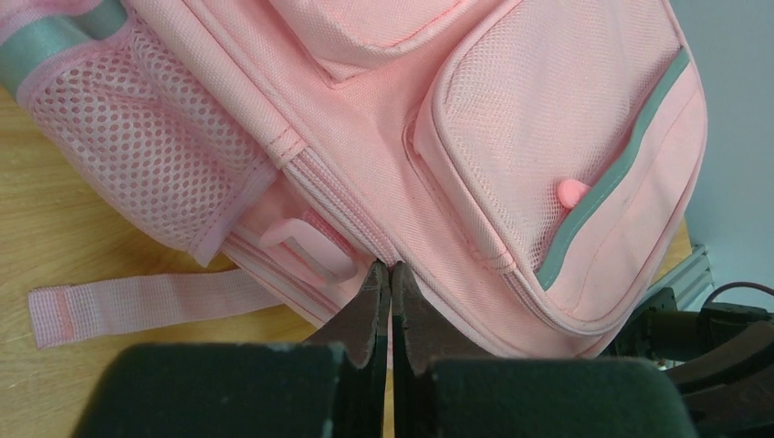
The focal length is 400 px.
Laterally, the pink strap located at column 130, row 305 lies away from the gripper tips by 12.7 cm to the left.
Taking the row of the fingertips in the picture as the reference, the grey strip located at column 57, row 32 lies above it.
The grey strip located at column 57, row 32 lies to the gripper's left.
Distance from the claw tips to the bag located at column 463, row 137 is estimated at 5.5 cm.
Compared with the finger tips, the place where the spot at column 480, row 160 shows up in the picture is higher.
